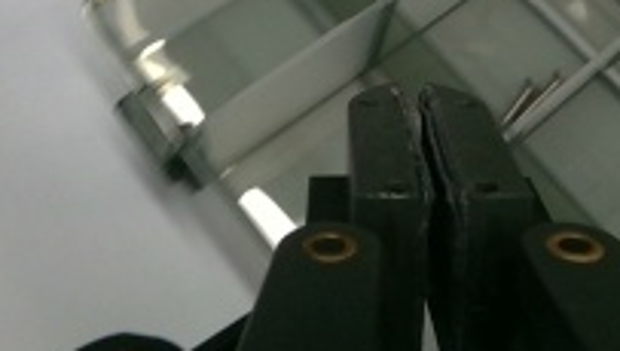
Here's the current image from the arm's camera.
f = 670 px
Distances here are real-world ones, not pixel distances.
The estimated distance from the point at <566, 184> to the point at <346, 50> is 8 cm.
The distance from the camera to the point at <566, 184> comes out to 20 cm.
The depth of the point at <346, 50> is 18 cm.
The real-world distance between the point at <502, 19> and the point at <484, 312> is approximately 16 cm.
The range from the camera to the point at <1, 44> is 21 cm.
